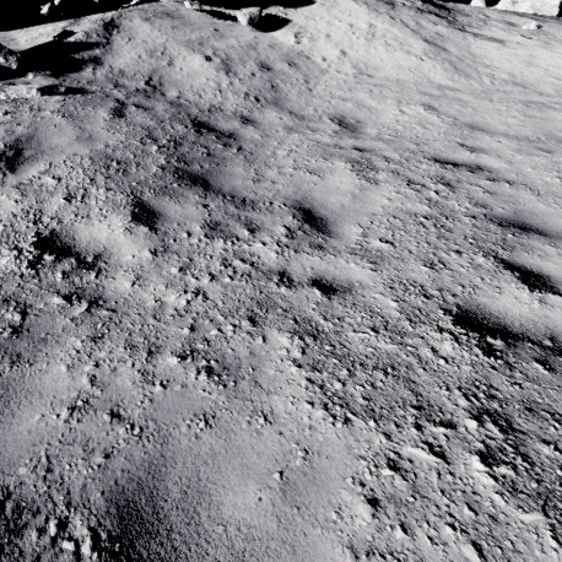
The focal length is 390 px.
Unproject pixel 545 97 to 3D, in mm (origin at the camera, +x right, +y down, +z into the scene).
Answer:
(6323, -4336, 10030)

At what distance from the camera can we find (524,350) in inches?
121

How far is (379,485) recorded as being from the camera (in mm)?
2071

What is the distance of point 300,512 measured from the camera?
192cm

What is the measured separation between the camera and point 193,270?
389 cm

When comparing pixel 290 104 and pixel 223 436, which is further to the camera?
pixel 290 104

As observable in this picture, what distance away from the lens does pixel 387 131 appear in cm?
796

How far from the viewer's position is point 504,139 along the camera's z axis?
773 centimetres

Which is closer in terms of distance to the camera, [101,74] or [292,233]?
[292,233]

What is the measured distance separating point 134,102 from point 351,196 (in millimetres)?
5022

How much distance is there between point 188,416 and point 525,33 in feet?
59.9

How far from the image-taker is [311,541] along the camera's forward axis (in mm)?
1804

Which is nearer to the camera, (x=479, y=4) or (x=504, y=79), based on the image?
(x=504, y=79)

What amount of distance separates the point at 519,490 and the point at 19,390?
3.10 meters

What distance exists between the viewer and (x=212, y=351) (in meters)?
2.95

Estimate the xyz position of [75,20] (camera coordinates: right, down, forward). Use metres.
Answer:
(-6.04, -7.55, 12.07)

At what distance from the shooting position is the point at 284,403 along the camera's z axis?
2.54m

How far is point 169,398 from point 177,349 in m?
0.49

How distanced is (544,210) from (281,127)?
4.85 m

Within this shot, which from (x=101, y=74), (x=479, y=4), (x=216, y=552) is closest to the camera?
(x=216, y=552)

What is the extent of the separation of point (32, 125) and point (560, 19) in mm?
20183

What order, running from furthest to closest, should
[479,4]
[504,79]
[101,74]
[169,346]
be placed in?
1. [479,4]
2. [504,79]
3. [101,74]
4. [169,346]

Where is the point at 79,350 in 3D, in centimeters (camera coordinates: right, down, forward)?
(-152, 53, 288)
